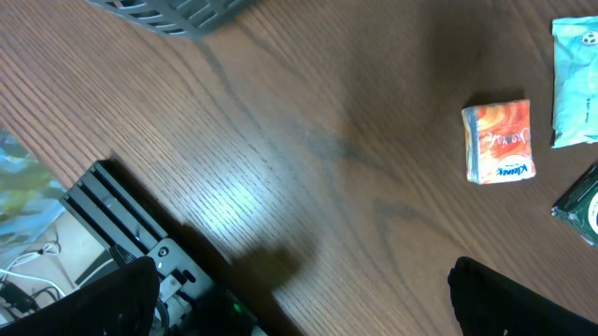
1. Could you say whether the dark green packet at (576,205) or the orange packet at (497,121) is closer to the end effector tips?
the orange packet
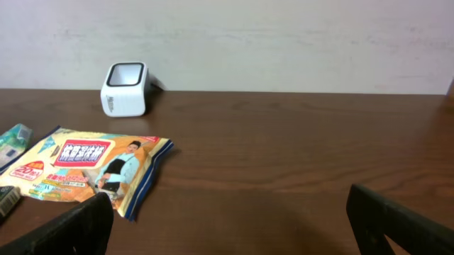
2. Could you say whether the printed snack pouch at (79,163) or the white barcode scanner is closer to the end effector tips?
the printed snack pouch
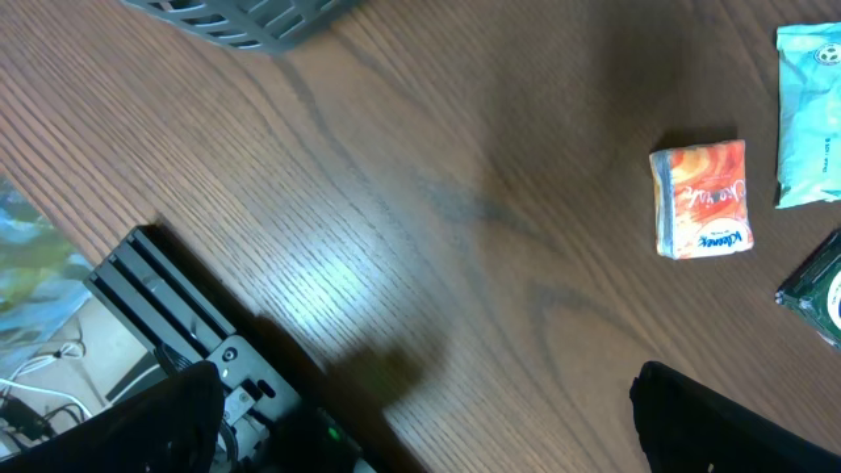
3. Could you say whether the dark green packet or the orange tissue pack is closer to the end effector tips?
the orange tissue pack
